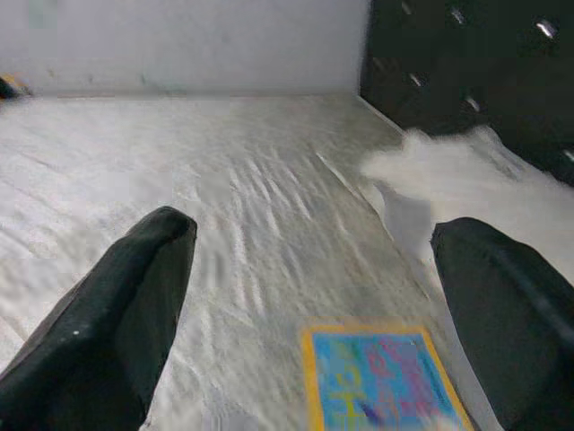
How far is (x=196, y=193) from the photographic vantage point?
0.809 metres

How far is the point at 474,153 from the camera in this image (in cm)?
66.6

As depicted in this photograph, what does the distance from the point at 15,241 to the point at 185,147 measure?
471 mm

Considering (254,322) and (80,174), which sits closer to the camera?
(254,322)

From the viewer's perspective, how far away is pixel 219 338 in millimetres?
498

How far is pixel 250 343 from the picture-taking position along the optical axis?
495mm

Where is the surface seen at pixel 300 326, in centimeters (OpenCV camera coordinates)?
(1.7, 16.2, 52.4)

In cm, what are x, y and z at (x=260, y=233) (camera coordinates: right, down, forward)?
(-5.4, 4.0, 70.0)

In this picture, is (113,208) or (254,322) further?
(113,208)

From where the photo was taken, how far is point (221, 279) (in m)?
0.592

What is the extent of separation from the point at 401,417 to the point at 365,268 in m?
0.259

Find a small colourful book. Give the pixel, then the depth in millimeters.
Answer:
(381, 378), 461 millimeters

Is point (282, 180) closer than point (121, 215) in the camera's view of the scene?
No

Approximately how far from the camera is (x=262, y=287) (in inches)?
22.93

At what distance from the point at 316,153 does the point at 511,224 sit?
1.932ft

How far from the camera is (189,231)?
0.312 feet

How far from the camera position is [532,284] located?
0.068 meters
